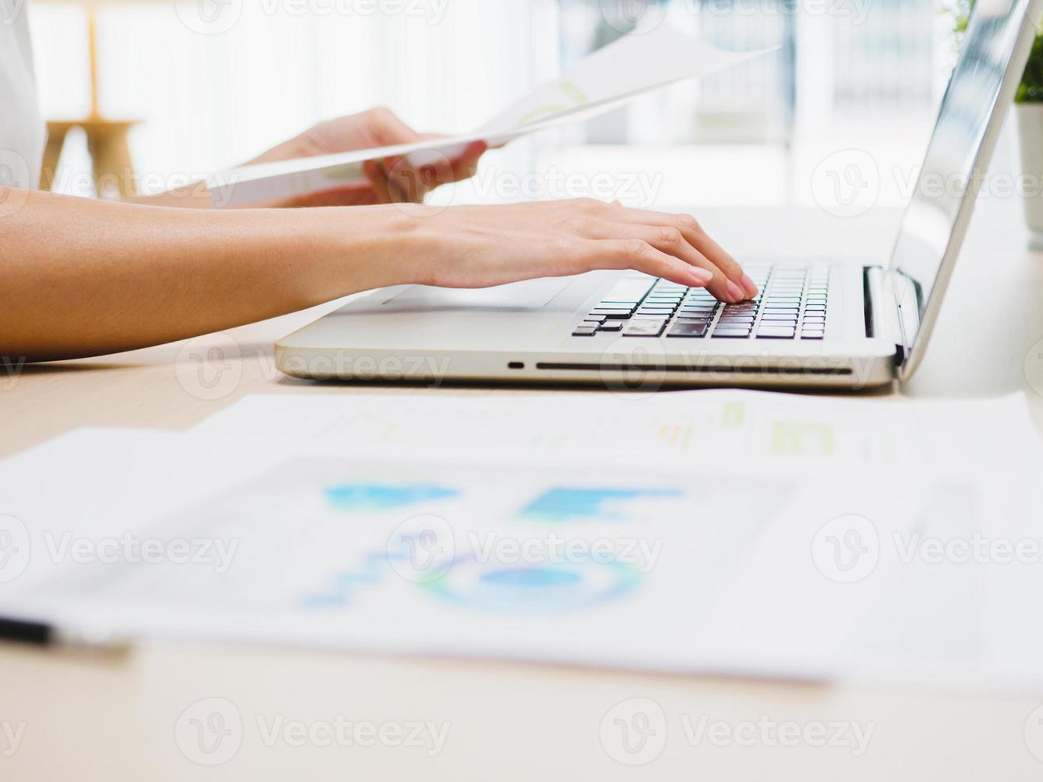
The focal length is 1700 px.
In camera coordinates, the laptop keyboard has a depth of 66.0 centimetres.
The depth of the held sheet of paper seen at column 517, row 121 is 78.5 centimetres.
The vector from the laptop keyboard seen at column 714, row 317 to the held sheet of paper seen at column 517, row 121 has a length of 17.8 centimetres.
